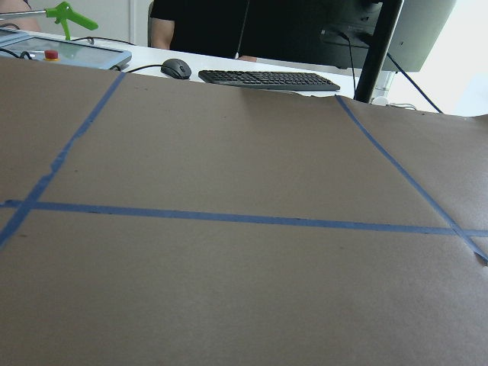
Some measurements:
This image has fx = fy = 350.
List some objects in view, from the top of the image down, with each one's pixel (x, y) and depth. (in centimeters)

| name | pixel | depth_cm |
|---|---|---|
| black computer monitor | [304, 31] | 74.2 |
| red emergency stop button | [50, 55] | 82.6 |
| black computer mouse | [174, 68] | 98.9 |
| black keyboard | [263, 80] | 105.2 |

